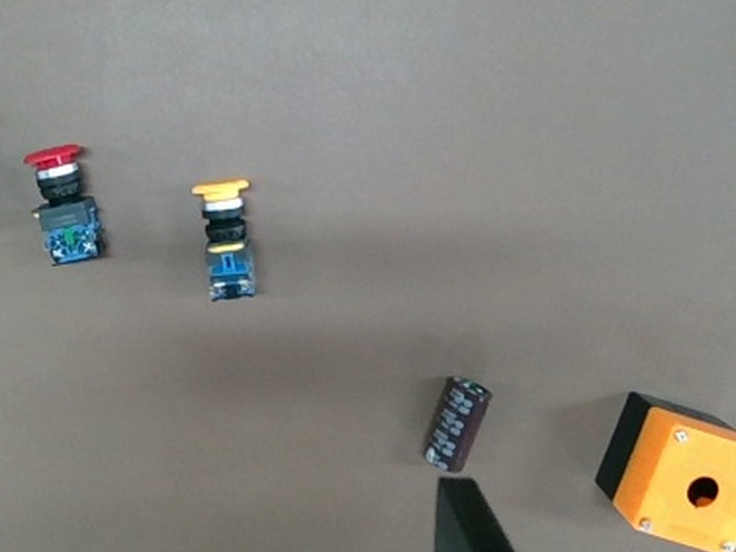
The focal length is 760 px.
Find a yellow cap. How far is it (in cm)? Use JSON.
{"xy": [230, 188], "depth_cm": 50.6}
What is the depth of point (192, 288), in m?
0.55
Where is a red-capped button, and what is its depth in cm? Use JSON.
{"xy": [42, 159], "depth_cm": 50.2}
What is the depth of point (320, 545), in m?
0.57
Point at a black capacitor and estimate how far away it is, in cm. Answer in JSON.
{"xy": [464, 402], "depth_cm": 53.0}
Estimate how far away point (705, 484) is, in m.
0.51
